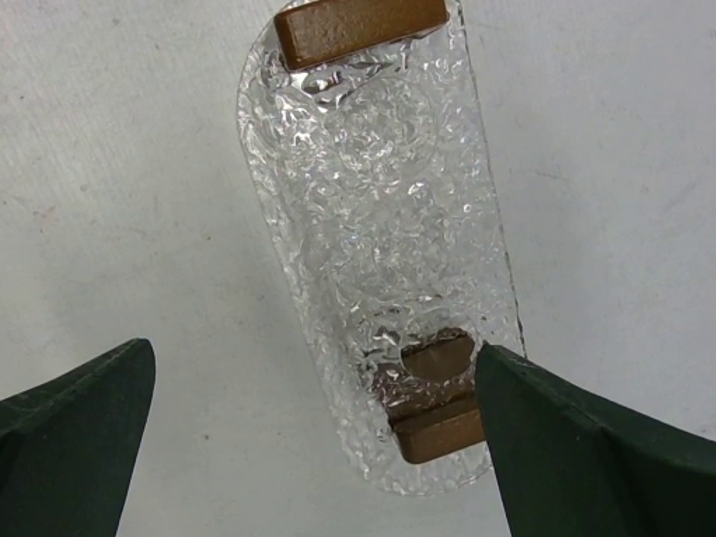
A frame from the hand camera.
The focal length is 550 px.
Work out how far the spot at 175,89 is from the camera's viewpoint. Approximately 10.1 inches.
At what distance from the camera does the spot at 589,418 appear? Depth: 3.7 inches.
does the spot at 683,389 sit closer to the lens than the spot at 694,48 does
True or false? False
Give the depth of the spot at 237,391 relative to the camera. The camera is 12.0 inches from the spot at 237,391.
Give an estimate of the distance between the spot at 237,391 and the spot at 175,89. 6.4 inches or so.
